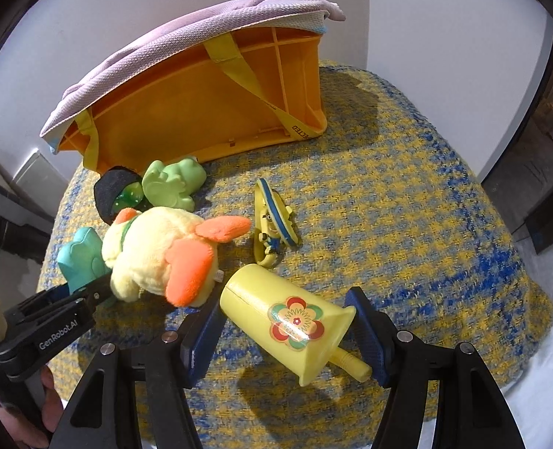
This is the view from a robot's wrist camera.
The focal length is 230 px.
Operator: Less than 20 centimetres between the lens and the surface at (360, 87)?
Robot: No
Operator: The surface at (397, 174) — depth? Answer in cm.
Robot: 17.9
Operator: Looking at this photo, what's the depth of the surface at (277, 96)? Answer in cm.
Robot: 18.3
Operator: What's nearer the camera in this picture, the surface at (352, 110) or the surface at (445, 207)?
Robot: surface at (445, 207)
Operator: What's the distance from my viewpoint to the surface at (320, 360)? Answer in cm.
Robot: 7.7
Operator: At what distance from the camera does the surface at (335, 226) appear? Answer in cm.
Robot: 16.8
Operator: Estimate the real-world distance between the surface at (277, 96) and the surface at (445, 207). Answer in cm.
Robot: 17.8
